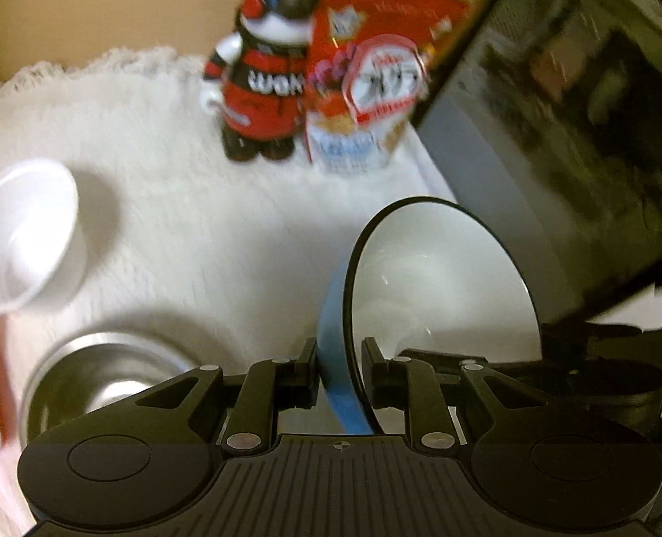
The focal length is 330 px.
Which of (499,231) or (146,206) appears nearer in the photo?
(146,206)

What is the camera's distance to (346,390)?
0.108m

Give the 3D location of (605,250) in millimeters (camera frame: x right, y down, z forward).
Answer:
(262, -17, 233)

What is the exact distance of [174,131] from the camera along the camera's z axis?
0.332 metres

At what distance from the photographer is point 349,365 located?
108 millimetres

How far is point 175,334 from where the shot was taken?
25.9 centimetres

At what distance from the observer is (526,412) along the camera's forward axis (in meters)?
0.063

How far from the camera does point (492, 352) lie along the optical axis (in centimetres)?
17.9

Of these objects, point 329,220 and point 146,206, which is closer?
point 146,206

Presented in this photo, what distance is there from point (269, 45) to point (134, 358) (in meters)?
0.279

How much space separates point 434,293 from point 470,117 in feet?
0.953

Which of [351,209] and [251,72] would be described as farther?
[351,209]

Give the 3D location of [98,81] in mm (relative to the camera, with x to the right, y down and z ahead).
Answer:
(-269, -214, 261)

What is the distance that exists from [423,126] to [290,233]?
0.260m

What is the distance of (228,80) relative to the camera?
10.86 inches

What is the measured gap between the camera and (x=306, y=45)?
0.244 metres

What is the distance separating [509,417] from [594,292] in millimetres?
281

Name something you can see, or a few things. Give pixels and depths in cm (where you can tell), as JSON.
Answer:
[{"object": "dark cabinet", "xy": [560, 152], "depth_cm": 26.9}, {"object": "smaller white bowl", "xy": [27, 235]}, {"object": "white textured cloth", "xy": [216, 240], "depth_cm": 31.2}, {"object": "metal bowl", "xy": [102, 380], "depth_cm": 19.9}]
